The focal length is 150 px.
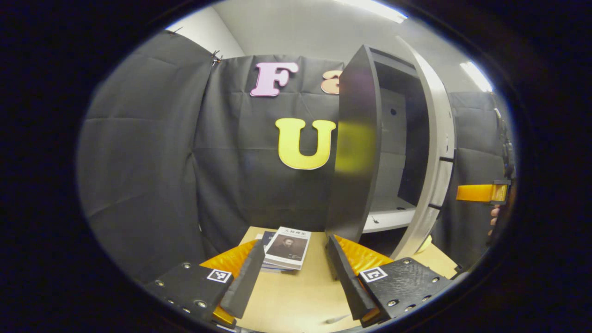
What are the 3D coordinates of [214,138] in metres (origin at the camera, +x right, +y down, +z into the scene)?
(-0.123, -0.051, 0.197)

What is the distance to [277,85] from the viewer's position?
201 mm

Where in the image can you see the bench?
(296,296)

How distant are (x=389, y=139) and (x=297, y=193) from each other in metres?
0.151

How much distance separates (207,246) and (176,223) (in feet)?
0.305

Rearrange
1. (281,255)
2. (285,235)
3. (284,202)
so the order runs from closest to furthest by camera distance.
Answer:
(281,255) → (285,235) → (284,202)

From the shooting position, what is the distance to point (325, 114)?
206 millimetres

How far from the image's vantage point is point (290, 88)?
20.3 centimetres

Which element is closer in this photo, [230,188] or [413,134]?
[413,134]

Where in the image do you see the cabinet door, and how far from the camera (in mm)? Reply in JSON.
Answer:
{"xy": [356, 152], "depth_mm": 110}

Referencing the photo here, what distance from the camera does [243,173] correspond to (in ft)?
0.676

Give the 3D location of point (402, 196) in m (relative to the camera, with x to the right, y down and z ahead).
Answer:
(0.138, 0.041, 0.150)

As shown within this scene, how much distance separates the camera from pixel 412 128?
0.137m

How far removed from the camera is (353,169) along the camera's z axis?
0.377ft

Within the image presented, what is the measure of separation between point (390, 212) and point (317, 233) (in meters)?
0.131

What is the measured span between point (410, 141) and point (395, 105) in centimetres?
5.8

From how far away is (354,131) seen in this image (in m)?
0.112

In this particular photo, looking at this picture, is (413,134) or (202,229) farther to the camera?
(202,229)

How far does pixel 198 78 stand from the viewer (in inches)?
6.48

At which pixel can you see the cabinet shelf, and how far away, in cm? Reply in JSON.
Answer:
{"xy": [388, 217], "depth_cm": 10.7}
